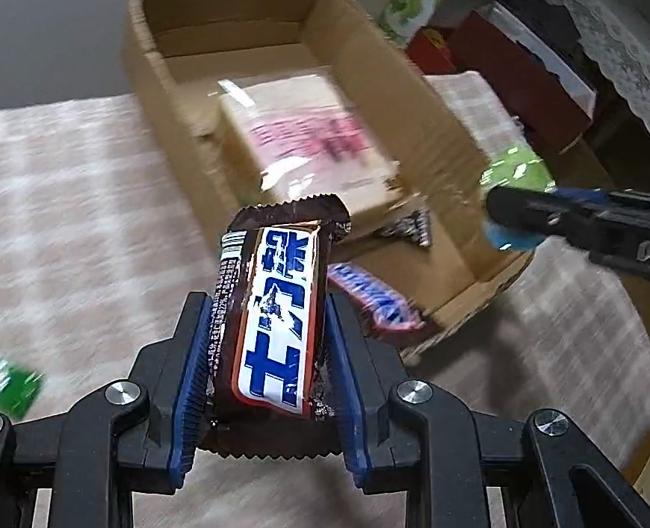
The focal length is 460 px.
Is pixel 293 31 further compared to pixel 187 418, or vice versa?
pixel 293 31

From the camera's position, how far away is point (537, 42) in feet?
2.692

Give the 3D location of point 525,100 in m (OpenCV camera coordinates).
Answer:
(0.387, -0.290, 0.768)

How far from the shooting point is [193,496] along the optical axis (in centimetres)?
18.6

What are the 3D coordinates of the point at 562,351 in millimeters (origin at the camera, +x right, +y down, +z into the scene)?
(185, 74, 320)

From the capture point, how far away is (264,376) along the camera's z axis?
9.6cm

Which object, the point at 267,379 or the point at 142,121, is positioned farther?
the point at 142,121

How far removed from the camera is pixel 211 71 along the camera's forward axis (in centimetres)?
29.8

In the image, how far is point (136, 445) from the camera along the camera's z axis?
0.230 ft

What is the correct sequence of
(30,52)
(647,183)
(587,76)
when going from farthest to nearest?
(647,183), (587,76), (30,52)

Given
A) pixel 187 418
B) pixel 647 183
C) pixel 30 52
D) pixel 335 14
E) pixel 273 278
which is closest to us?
pixel 187 418

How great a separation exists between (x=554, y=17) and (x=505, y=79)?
396mm

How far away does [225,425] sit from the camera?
0.095 metres

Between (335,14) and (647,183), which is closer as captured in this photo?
(335,14)

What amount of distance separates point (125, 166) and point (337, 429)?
0.213 metres

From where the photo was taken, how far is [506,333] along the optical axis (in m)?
0.304

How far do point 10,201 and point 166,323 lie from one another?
11.0 cm

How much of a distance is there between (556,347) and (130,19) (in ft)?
1.218

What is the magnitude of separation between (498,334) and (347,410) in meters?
0.245

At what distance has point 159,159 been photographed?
0.257m

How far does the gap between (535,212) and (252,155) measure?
0.144 meters

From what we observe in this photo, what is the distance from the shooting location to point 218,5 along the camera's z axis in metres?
0.278

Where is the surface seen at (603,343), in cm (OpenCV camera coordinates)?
(24.4, 7.8, 34.6)
